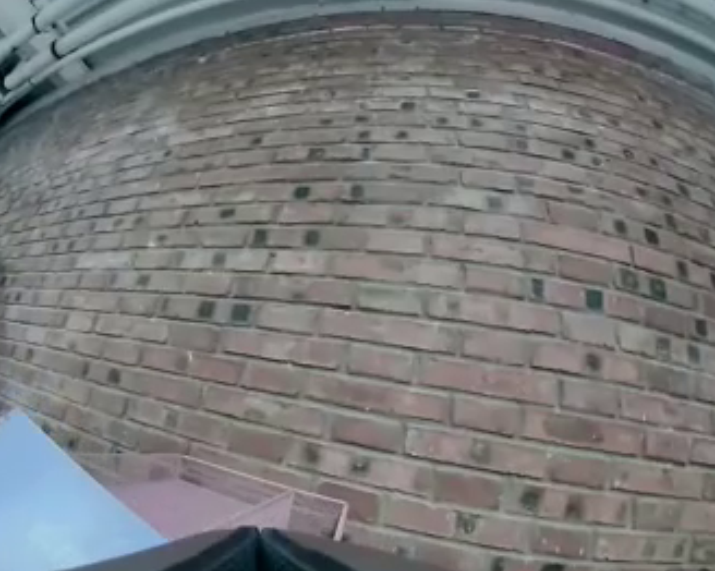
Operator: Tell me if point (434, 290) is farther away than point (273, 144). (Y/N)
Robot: N.
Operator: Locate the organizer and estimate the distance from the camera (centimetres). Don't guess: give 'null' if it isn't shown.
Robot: (212, 508), 40.2 centimetres
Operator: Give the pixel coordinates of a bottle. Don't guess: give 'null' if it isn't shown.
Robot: null
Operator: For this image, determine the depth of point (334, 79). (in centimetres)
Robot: Approximately 92.3 centimetres.
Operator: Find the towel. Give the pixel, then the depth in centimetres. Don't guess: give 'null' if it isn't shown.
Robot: null
